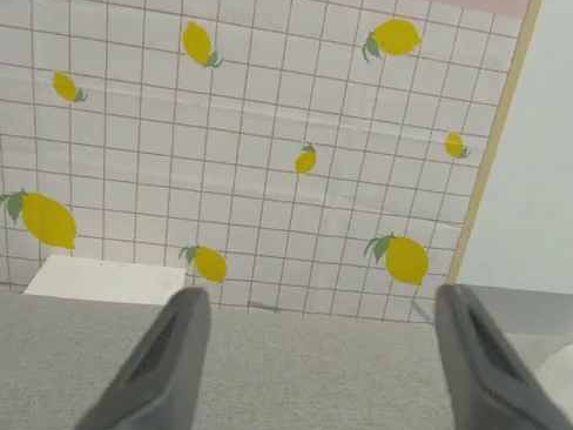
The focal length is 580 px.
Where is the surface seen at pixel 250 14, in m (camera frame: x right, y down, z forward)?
(-0.048, -0.277, 0.820)

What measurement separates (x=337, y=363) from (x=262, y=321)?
0.071 metres

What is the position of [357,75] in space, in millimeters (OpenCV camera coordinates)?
(106, -204, 862)

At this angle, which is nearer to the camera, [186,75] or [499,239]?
[186,75]

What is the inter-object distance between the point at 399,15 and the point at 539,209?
1.706 feet

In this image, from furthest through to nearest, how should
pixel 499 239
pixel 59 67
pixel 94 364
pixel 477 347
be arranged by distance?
pixel 499 239 > pixel 59 67 > pixel 94 364 > pixel 477 347

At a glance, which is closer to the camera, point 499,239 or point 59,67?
point 59,67

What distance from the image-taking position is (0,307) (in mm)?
405

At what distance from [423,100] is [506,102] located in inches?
5.27

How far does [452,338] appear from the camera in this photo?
97mm

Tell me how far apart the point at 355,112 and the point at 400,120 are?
0.073 metres

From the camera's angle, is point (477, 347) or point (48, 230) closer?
point (477, 347)

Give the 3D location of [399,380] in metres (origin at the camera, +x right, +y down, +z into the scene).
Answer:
(0.078, 0.112, 0.381)

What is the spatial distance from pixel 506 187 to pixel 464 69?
32.1 centimetres

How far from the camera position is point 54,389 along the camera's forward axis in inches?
12.86

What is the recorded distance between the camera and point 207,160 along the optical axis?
88.9cm

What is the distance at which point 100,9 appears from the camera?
2.619 feet

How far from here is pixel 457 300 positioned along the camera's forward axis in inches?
4.01

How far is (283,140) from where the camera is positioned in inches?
34.94

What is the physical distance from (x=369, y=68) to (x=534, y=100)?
0.368 meters

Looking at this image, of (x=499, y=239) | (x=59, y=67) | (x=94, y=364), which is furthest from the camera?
(x=499, y=239)

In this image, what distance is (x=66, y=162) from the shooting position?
87.2 centimetres

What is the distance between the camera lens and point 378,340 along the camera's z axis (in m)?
0.431
